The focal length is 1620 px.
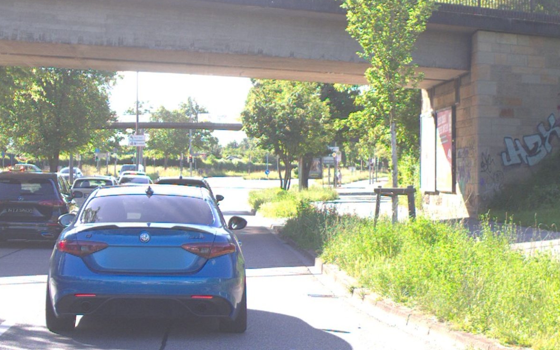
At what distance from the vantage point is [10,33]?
36.8 metres

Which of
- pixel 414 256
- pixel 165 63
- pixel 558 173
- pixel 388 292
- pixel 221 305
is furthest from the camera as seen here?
pixel 558 173

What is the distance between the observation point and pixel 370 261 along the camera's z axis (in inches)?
884

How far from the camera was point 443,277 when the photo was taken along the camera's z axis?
59.5 ft

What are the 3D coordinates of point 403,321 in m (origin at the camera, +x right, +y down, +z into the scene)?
(1.37, 1.60, 17.92)

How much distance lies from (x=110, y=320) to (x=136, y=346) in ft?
1.16

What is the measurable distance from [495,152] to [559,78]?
3.81 metres

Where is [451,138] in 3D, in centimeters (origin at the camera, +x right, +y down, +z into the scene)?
(586, -125, 5562)

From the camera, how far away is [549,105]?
49345mm

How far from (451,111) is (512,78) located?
7553 millimetres

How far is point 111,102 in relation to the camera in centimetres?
7690

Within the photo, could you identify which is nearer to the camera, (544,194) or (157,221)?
(157,221)

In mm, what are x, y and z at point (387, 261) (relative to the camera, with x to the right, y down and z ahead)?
(1400, 1118, 21088)

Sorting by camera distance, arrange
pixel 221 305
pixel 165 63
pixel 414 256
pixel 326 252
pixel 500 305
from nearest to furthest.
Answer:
pixel 221 305, pixel 500 305, pixel 414 256, pixel 326 252, pixel 165 63

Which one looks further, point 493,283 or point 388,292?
point 388,292

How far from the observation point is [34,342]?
14325mm

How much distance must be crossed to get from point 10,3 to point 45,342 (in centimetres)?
2335

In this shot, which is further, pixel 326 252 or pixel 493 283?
pixel 326 252

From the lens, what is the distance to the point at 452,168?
55.6 meters

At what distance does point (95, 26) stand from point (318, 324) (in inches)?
878

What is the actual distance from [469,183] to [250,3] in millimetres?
13969

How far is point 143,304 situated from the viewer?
13.9 meters

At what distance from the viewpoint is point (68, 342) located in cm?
1452
